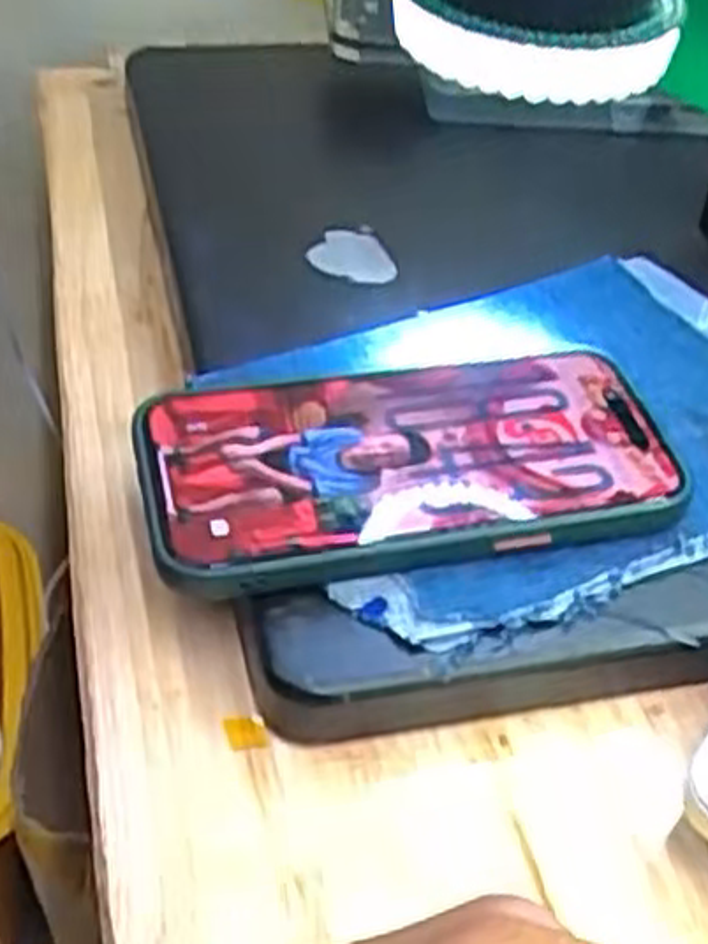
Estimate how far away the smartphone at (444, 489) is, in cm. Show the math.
Opposite edges: (141, 504), (656, 423)
Physical size across the view ≈ 14.4 cm
Size in pixels = √((656 − 141)² + (504 − 423)²) = 521 px
Focal length ≈ 1210 px
Depth = focal length × physical size / size in pixels = 1210 × 14.4 / 521 = 33.4 cm
